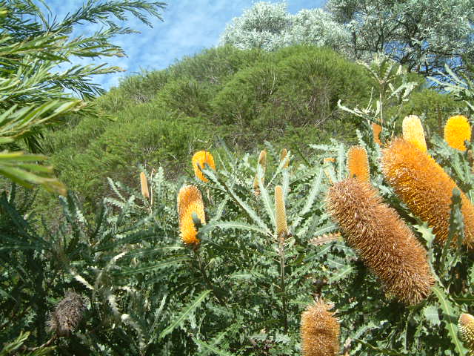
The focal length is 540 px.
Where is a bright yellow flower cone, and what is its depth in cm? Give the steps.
Location: (458, 132)
Opposite edges: (458, 115), (458, 149)
Span in the image = 149 - 115 = 34 px
Physical span ≈ 10.0 cm
Depth = focal length * physical span / span in the image = 540 * 10.0 / 34 = 158.8 cm
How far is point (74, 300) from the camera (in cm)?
157.1
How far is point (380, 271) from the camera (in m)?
1.201
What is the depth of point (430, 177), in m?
1.184
